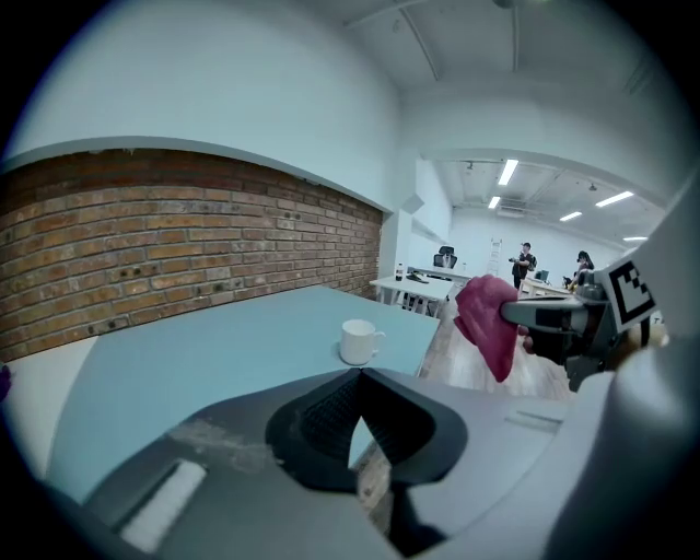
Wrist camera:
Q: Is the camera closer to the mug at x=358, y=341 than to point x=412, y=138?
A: Yep.
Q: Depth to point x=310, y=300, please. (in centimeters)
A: 82.2 centimeters.
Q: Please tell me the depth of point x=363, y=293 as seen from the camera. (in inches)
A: 65.0 inches.
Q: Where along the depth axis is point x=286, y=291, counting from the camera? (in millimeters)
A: 932 millimeters.
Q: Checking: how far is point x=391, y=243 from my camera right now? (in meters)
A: 1.663 meters.
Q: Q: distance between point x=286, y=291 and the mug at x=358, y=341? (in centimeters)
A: 70.4 centimeters.
